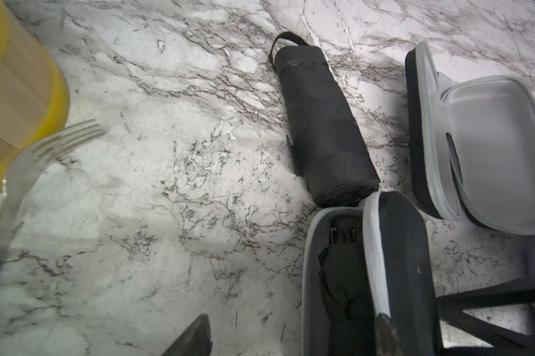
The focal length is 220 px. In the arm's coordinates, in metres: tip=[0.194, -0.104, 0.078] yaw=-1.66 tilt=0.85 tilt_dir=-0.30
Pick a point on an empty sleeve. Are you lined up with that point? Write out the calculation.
Empty sleeve: pixel (498, 153)
Spot straight below the gripper: (264, 309)
Gap right in the picture ≈ 0.267 m
Gap up in the picture ≈ 0.151 m
Picture right, in the arm's axes = (cos(yaw), sin(yaw)) = (cos(-1.66), sin(-1.66)) = (-0.089, -0.996)
Picture up, in the arm's axes = (-sin(yaw), cos(yaw)) = (0.996, -0.089)
Move = gap right × picture right + gap up × picture up = 0.267 × (-0.089, -0.996) + 0.151 × (0.996, -0.089) = (0.127, -0.279) m
Target = tip + move = (0.194, -0.104) + (0.127, -0.279) = (0.321, -0.383) m
Length of the move = √(0.127² + (-0.279)²) = 0.307 m
Lined up (within 0.02 m)? 0.307 ≥ 0.02, so no
